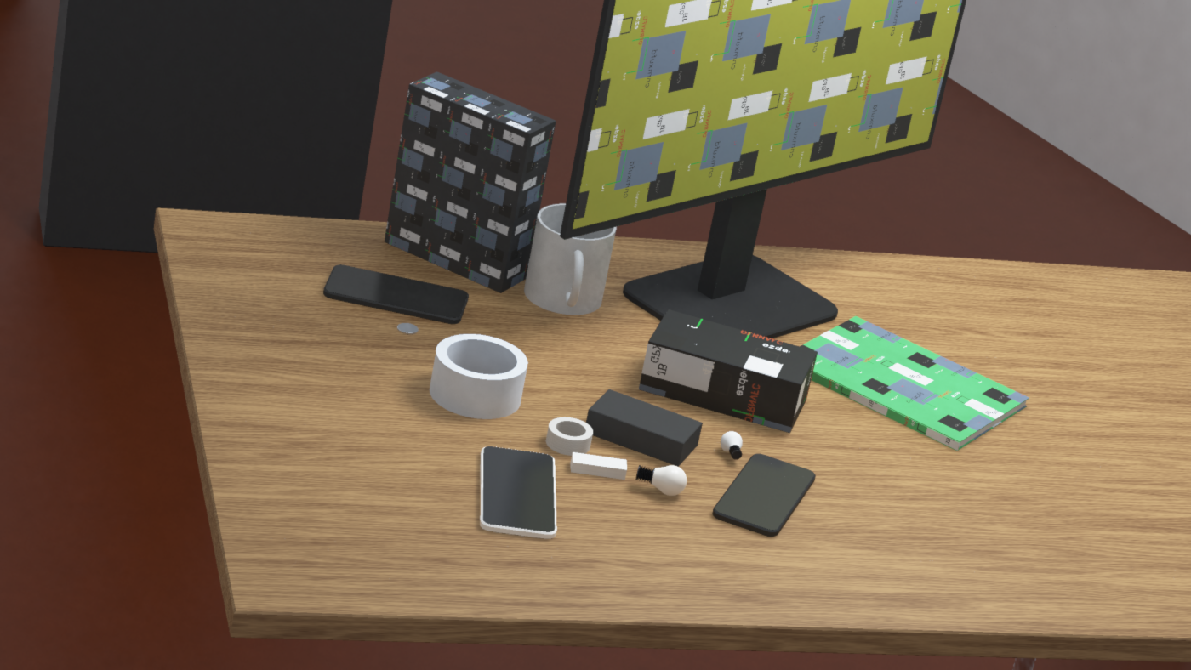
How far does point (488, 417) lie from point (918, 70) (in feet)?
2.422

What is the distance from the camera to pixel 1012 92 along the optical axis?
6498mm

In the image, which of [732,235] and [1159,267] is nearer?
[732,235]

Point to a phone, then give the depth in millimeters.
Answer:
(764, 495), 3234 millimeters

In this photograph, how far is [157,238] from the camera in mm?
3569

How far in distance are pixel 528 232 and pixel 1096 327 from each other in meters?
0.715

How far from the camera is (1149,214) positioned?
6187 mm

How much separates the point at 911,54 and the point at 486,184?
1.753 feet

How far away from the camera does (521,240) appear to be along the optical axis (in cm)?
354.6

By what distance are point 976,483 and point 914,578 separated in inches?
9.22

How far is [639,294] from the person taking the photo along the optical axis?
359.1cm

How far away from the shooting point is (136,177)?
17.131ft

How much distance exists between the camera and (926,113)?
3.720 m

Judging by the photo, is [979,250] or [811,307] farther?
[979,250]

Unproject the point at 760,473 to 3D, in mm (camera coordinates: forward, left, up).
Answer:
(3274, -174, -145)

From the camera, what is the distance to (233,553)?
2975 millimetres

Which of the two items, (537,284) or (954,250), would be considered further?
(954,250)

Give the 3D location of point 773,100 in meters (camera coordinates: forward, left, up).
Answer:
(3.503, -0.201, 0.264)
